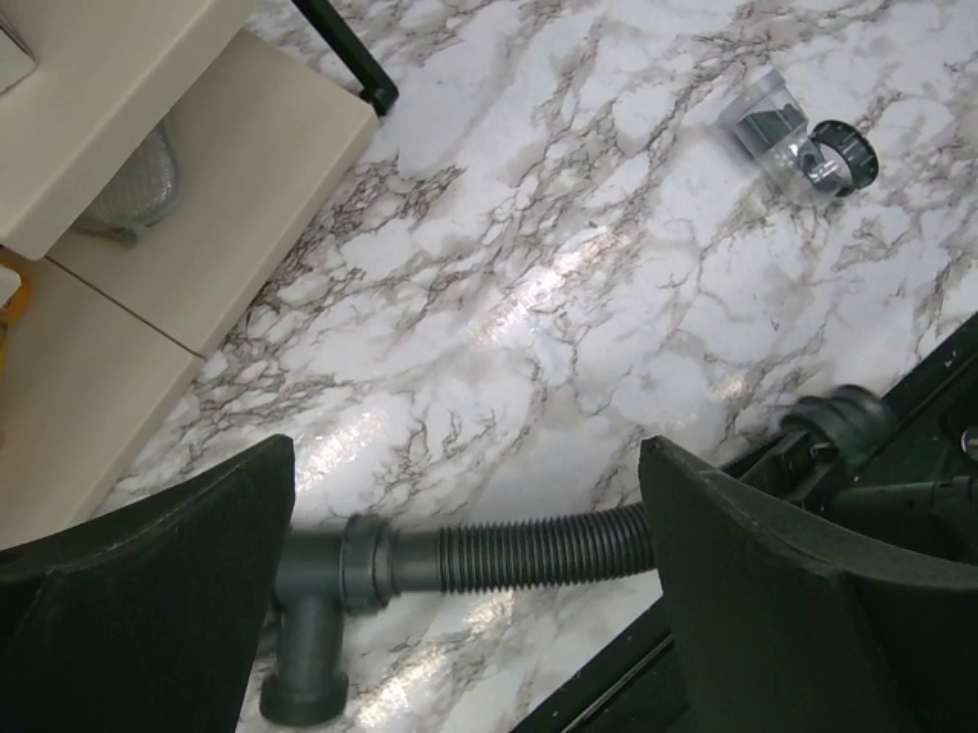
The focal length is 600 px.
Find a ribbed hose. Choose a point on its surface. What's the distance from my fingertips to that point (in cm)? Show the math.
Where the fingertips would meet: pixel (467, 449), depth ≈ 14.9 cm
Ribbed hose: pixel (497, 553), depth ≈ 35.9 cm
Ahead = object depth - fingertip depth = 35.9 - 14.9 = 21.0 cm
Right of the fingertips ≈ 0.9 cm
Down from the fingertips ≈ 8.9 cm
Total distance = √(ahead² + right² + down²) = √(21.0² + 0.9² + 8.9²) = 22.8 cm
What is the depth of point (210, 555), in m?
0.104
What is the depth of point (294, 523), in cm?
44.9
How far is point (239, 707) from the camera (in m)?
0.116
